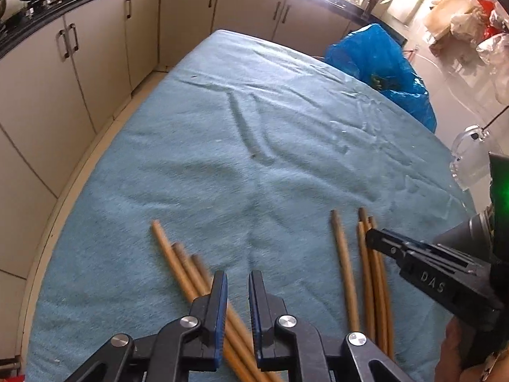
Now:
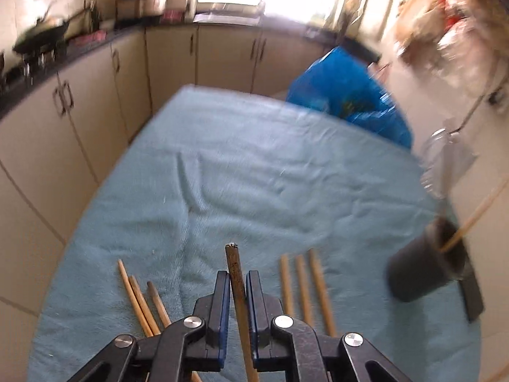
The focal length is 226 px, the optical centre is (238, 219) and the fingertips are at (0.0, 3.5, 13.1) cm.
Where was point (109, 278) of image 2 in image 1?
[144, 244]
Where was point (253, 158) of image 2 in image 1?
[311, 111]
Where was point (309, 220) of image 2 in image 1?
[374, 187]
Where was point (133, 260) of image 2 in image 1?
[181, 217]
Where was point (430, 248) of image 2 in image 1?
[483, 236]
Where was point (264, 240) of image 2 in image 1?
[338, 203]
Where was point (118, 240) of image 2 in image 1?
[157, 190]
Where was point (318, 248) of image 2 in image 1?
[385, 218]
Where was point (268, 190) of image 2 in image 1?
[333, 147]
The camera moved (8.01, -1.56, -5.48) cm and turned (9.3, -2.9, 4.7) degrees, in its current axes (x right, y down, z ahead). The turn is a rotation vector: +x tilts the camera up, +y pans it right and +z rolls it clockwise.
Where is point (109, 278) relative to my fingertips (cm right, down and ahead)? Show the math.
Match in image 1: (144, 244)
Lens distortion: too large to triangulate
Depth ≈ 20.7 cm
Right of the camera ≈ -13.6 cm
Down from the camera ≈ 6.3 cm
From the fingertips = (right, down, depth) - fingertips = (-13.6, 6.3, 20.7) - (0.0, 3.5, 13.1) = (-13.6, 2.8, 7.6) cm
Between the fingers? no
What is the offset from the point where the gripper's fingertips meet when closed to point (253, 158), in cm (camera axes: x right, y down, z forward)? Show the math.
Match in image 1: (311, 111)
Lens distortion: too large to triangulate
Depth ≈ 33.4 cm
Right of the camera = (x - centre x) * depth / focal length = (253 - 238) * 33.4 / 226 = 2.2 cm
Down from the camera = (y - centre y) * depth / focal length = (158 - 219) * 33.4 / 226 = -9.0 cm
From the fingertips = (right, down, depth) - fingertips = (2.2, -9.0, 33.4) - (0.0, 3.5, 13.1) = (2.2, -12.5, 20.3) cm
Between the fingers? no
